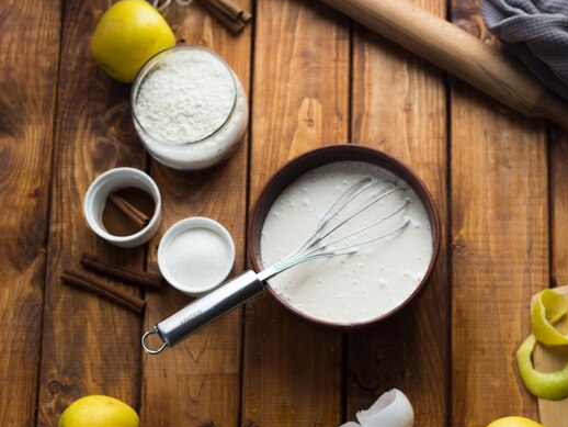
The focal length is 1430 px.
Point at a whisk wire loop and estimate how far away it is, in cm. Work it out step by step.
Position in the image: (321, 231)
Edge pixels: (261, 278), (402, 187)
Apparent size = √((402 - 261)² + (278 - 187)²) = 168 px
Physical size ≈ 14.0 cm
Depth = focal length · physical size / apparent size = 1430 · 14.0 / 168 = 119.2 cm
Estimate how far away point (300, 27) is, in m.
1.27
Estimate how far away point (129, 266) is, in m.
1.24
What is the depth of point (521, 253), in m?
1.23
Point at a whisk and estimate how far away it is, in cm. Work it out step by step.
Position in the image: (298, 256)
Edge pixels: (145, 348), (406, 188)
Apparent size = √((406 - 145)² + (348 - 188)²) = 306 px
Physical size ≈ 25.4 cm
Depth = focal length · physical size / apparent size = 1430 · 25.4 / 306 = 118.7 cm
